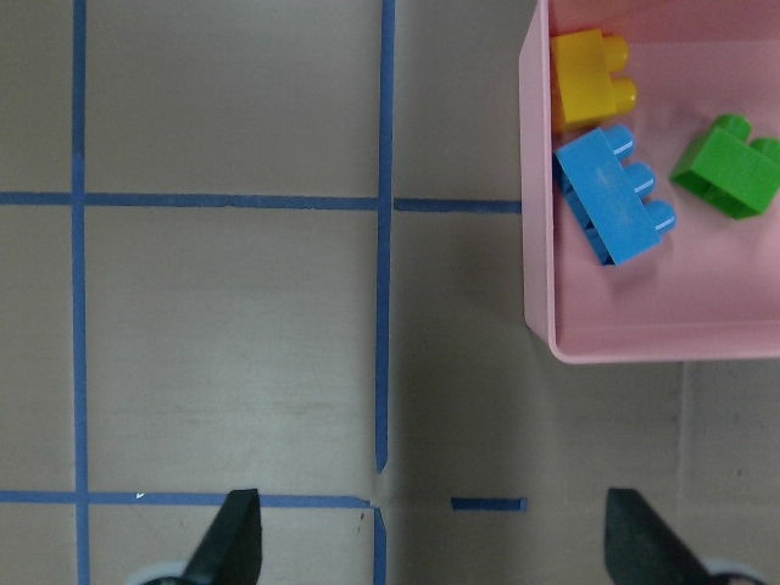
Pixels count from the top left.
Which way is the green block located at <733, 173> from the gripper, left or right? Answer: right
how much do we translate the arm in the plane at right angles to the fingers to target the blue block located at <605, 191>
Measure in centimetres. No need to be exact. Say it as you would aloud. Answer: fourteen centimetres right, ten centimetres up
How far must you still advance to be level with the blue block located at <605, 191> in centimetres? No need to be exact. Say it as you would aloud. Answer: twenty-six centimetres
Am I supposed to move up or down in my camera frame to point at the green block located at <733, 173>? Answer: up
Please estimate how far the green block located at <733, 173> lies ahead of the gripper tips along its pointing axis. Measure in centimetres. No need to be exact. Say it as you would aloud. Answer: twenty-six centimetres
